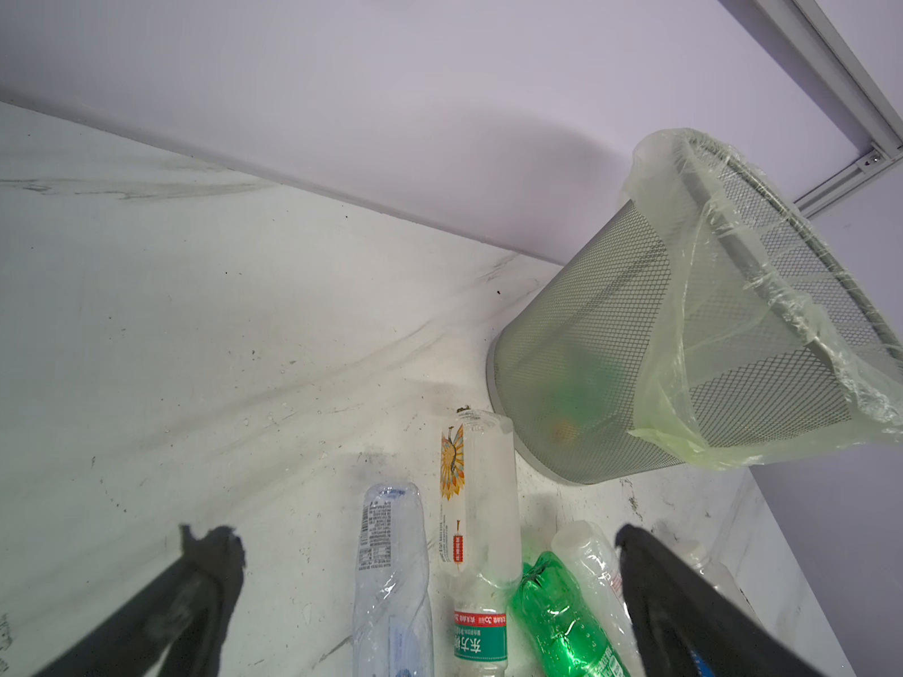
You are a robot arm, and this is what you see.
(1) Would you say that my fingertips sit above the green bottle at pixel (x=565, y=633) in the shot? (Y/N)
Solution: Y.
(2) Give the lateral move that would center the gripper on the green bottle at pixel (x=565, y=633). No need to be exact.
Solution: Maybe 0.11 meters right.
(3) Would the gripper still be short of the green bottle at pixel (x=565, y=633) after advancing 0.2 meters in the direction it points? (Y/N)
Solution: N
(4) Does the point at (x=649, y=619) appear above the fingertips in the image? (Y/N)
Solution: N.
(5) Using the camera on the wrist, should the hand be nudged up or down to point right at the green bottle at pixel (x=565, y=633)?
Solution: Go down.
